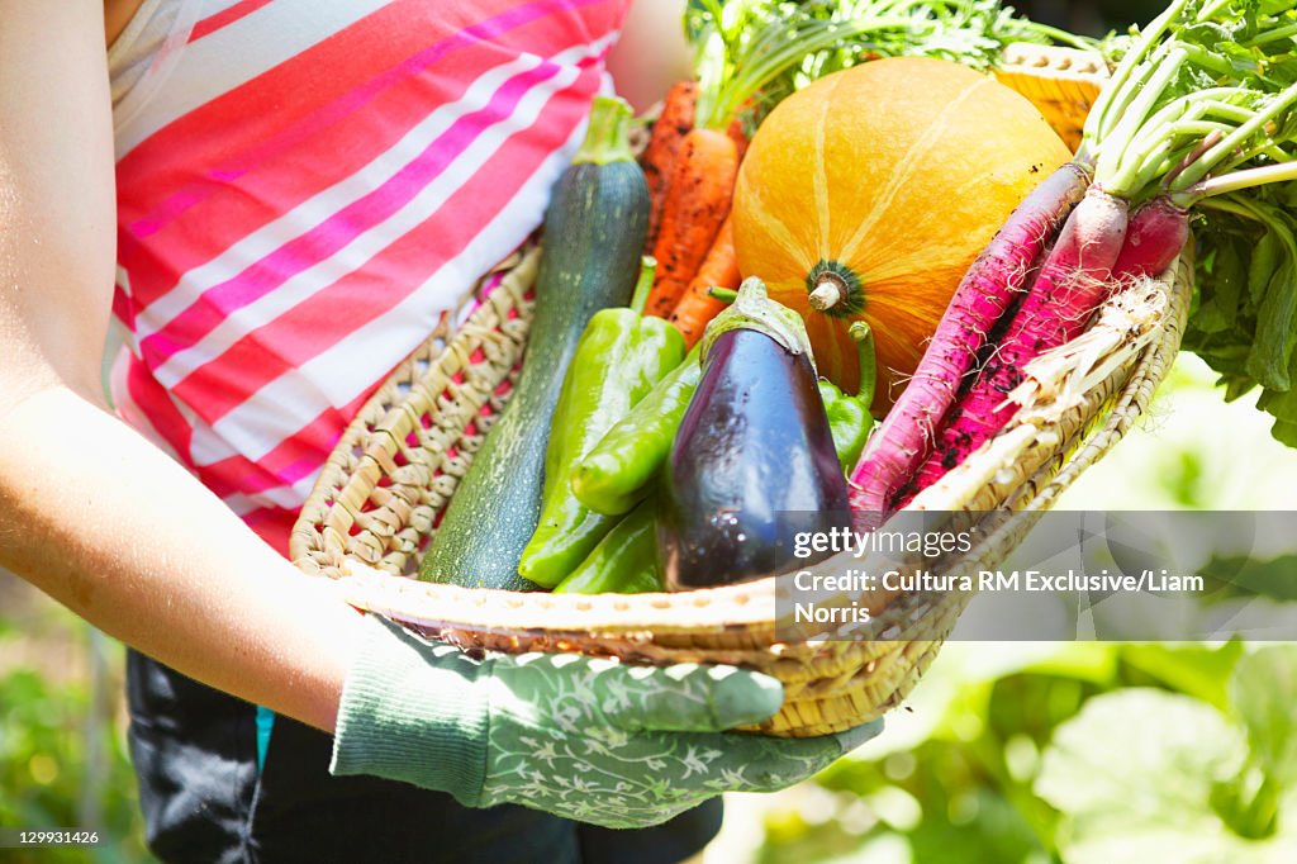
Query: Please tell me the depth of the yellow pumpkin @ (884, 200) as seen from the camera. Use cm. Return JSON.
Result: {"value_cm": 72.8}
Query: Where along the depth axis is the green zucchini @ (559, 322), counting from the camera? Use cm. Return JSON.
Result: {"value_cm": 81.5}
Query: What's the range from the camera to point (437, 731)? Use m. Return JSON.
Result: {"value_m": 0.633}
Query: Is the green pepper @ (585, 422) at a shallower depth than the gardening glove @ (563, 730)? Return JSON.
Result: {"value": false}
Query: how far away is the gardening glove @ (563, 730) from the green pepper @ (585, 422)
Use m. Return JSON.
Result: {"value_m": 0.167}
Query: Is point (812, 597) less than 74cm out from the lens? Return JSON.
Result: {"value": true}
